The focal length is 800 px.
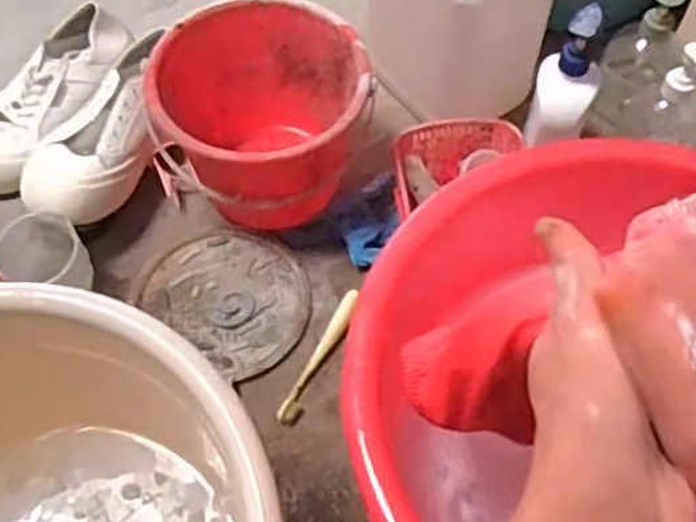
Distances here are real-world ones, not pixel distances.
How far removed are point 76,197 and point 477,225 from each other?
1.380 feet

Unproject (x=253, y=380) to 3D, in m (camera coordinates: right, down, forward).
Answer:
(-0.089, 0.112, 0.758)

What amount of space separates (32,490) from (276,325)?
0.277m

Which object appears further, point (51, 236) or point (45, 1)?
point (45, 1)

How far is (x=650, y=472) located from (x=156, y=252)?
64.7 centimetres

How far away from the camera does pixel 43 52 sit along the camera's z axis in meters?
0.875

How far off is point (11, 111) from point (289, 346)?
40.0 centimetres

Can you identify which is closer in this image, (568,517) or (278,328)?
(568,517)

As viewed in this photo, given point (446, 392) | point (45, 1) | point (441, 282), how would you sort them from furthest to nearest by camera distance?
point (45, 1)
point (441, 282)
point (446, 392)

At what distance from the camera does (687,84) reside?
2.534ft

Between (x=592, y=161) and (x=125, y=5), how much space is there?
2.368 ft

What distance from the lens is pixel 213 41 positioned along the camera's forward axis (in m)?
0.790

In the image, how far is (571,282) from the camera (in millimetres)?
301

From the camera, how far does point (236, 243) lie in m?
0.841

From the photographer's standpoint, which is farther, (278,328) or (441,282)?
(278,328)

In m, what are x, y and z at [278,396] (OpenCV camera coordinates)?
(-0.064, 0.125, 0.748)

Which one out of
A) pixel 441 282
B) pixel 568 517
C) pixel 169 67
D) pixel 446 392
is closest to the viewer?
pixel 568 517

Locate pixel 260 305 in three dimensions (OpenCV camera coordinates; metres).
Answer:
(-0.087, 0.044, 0.799)

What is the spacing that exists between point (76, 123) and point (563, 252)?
642 millimetres

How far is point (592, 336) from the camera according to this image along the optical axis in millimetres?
274

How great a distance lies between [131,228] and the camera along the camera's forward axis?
832mm

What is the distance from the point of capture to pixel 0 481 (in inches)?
22.36

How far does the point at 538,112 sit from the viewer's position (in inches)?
31.00
